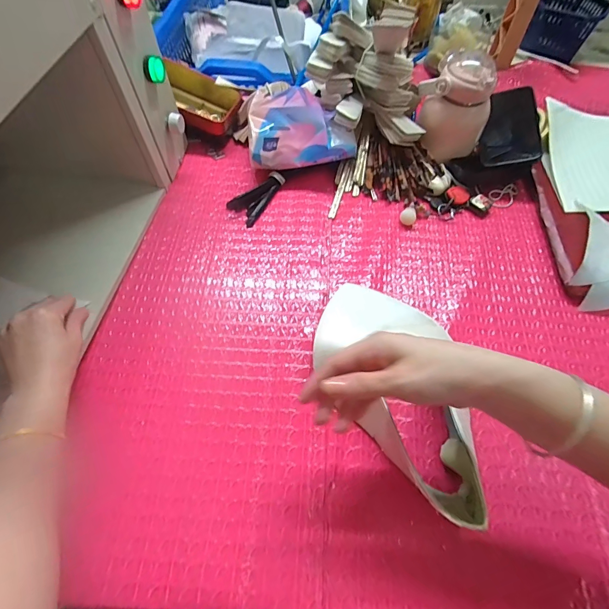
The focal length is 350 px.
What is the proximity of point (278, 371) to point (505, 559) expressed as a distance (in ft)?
0.869

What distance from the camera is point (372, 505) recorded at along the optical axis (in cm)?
33.1

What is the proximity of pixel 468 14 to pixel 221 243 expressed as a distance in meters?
0.602

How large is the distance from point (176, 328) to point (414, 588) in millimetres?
344

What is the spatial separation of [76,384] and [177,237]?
0.218 m

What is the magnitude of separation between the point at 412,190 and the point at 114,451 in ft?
1.610

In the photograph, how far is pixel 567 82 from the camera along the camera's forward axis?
61.5cm

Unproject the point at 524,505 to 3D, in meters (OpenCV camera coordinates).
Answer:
(0.203, 0.186, 0.326)

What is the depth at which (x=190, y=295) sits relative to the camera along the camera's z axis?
17.23 inches

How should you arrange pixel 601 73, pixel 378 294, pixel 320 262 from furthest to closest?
pixel 601 73 > pixel 320 262 > pixel 378 294

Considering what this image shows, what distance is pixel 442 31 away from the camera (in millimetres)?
631

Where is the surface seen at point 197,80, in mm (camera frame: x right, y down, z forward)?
(-184, -384, 605)

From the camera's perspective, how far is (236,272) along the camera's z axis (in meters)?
0.454

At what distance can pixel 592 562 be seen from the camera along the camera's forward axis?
0.305m

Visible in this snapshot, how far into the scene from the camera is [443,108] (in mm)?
484

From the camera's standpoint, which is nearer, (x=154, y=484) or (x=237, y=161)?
(x=154, y=484)

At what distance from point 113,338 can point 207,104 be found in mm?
431

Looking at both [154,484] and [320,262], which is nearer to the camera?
[154,484]

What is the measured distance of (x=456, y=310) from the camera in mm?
427

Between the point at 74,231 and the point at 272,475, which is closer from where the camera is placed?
the point at 272,475

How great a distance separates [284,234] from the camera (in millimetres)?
483

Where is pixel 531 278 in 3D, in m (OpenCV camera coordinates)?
(0.290, -0.034, 0.452)

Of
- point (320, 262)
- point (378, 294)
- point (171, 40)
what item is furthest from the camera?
point (171, 40)
